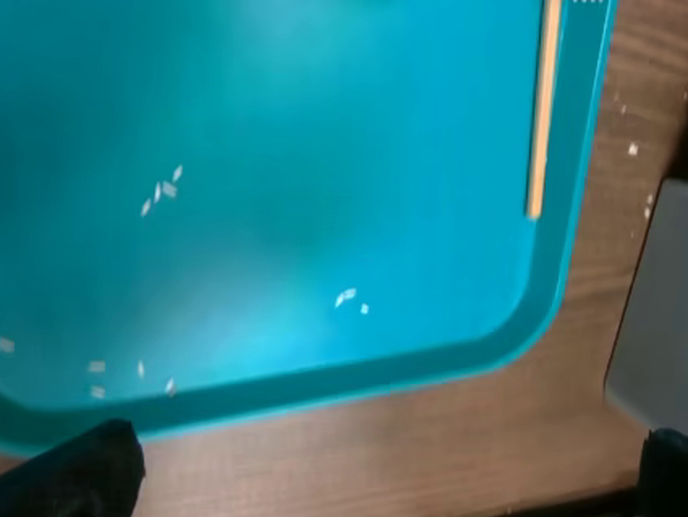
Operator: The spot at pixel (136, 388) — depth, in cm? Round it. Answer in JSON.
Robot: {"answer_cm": 26}
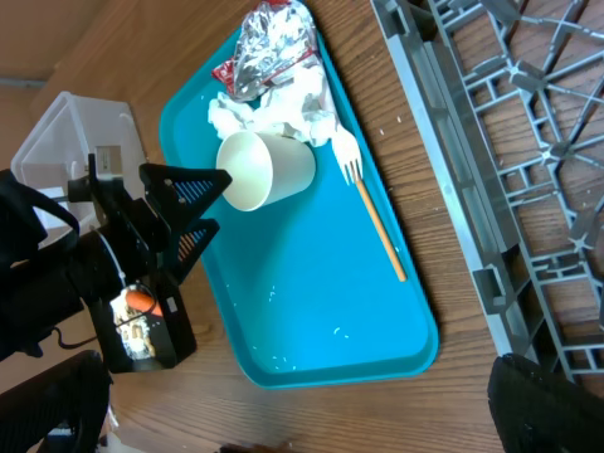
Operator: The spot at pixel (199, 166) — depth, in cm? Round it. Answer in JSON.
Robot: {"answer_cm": 56}
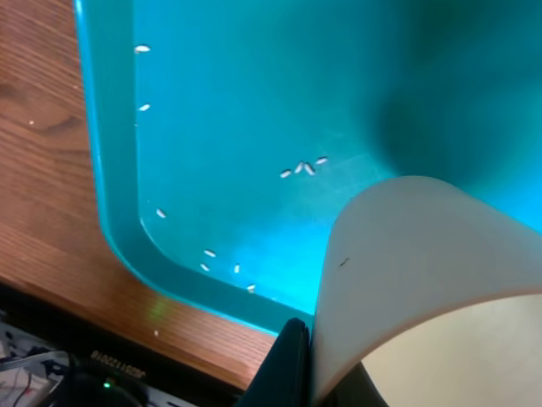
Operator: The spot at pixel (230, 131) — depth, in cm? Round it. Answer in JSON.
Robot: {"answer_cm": 18}
